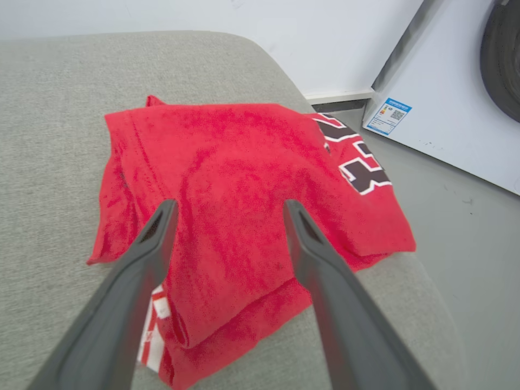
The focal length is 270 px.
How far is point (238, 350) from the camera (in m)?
0.144
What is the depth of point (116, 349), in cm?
5.9
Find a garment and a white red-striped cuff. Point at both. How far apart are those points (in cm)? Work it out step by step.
Garment: pixel (233, 179), depth ≈ 16.2 cm
White red-striped cuff: pixel (154, 331), depth ≈ 14.3 cm
Difference in the image plane ≈ 9.4 cm
Depth difference = 16.2 − 14.3 = 1.9 cm
Straight-line distance = √(difference in the image plane² + depth difference²) = √(9.4² + 1.9²) = 9.6 cm
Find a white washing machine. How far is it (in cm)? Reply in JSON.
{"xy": [476, 97], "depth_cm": 72.5}
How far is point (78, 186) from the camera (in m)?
0.192
